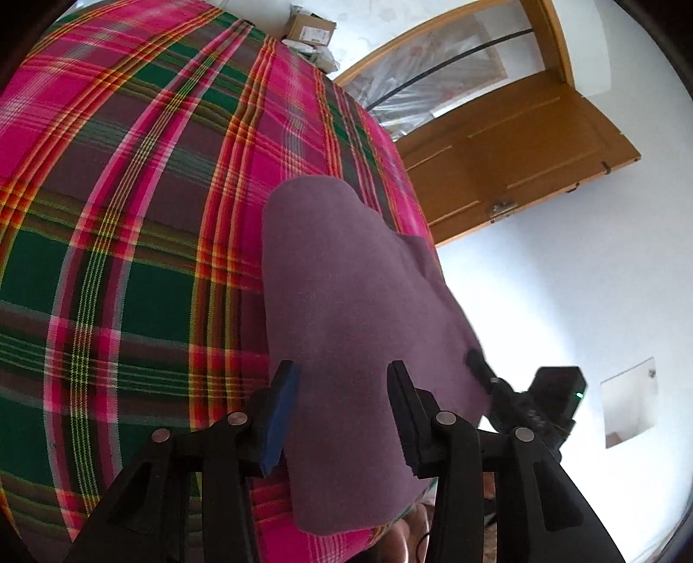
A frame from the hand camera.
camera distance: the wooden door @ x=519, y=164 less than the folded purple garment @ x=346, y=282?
No.

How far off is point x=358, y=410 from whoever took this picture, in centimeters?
About 12cm.

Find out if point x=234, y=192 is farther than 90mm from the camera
Yes.

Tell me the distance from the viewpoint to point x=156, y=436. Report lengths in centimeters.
About 6cm.

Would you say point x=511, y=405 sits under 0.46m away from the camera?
Yes.

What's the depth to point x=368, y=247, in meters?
About 0.17m.

